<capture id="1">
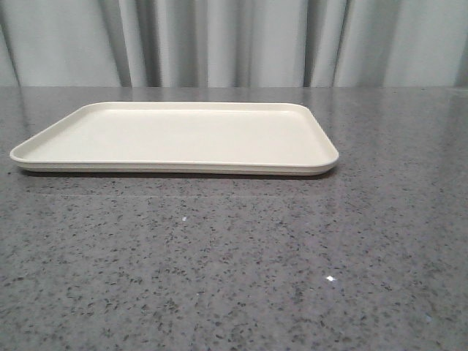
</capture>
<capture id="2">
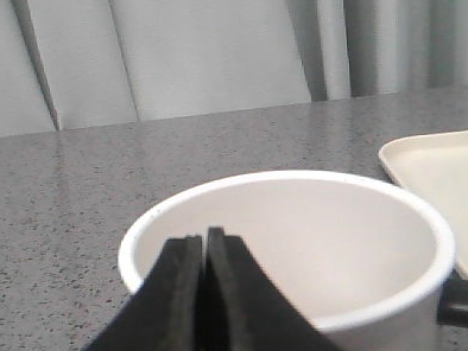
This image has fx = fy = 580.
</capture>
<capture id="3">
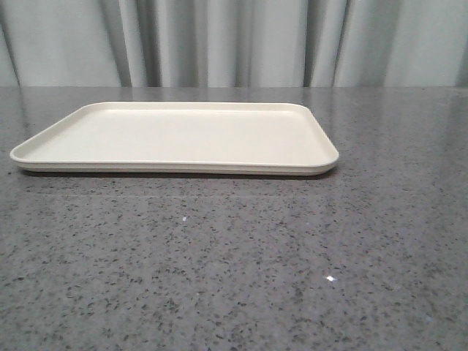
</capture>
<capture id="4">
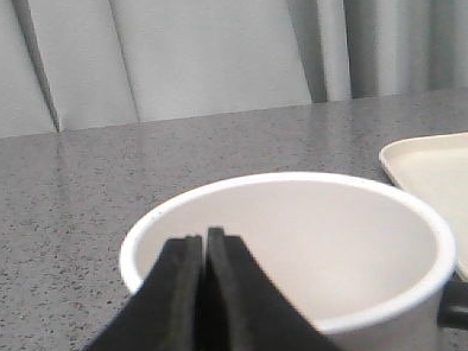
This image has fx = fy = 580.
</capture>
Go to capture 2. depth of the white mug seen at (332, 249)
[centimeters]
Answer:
approx. 21.4 cm
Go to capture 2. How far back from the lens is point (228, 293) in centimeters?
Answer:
approx. 9.4 cm
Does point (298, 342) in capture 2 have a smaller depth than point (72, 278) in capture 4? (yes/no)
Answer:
yes
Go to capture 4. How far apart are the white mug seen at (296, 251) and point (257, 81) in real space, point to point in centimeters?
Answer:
approx. 42.5 cm
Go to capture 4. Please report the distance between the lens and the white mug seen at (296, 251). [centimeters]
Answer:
approx. 21.9 cm
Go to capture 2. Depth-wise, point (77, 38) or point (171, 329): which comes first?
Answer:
point (171, 329)
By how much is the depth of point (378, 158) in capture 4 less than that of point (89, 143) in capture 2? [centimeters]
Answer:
11.1 cm
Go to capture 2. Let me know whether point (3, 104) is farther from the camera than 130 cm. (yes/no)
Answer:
no
